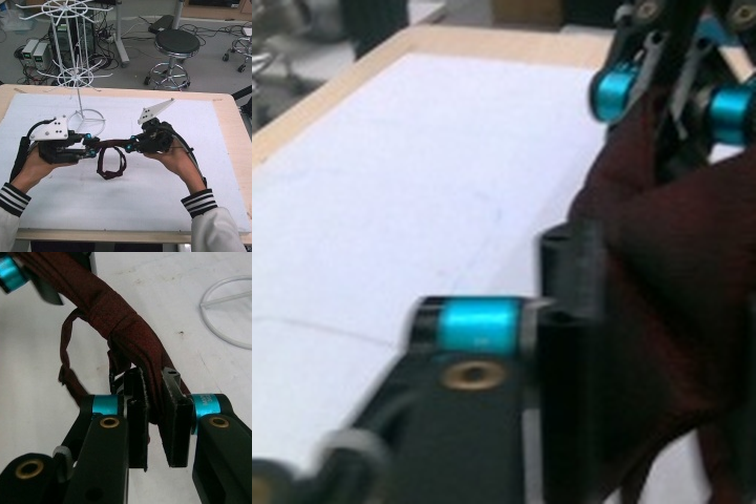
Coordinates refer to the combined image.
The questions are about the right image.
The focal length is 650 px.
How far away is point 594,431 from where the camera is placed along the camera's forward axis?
0.08 metres

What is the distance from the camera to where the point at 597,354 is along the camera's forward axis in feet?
0.26

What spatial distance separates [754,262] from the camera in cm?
8.5

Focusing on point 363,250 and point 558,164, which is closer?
point 363,250

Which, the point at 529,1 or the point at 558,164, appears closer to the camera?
the point at 558,164

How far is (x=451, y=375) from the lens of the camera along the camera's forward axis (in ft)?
0.23

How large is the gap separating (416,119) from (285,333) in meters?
0.22

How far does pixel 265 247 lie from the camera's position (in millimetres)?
413

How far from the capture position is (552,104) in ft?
1.67

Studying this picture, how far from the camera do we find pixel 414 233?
403mm

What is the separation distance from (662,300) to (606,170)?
64mm

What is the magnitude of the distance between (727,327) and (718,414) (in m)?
0.01

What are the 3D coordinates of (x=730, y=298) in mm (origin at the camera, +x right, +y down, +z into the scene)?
(31, 6, 86)

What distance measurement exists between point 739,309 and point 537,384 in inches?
1.16

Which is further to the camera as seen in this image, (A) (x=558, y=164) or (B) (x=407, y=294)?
(A) (x=558, y=164)

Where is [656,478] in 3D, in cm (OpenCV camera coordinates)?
(6.2, 9.1, 25.4)

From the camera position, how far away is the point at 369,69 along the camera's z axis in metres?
0.65

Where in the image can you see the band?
(683, 285)
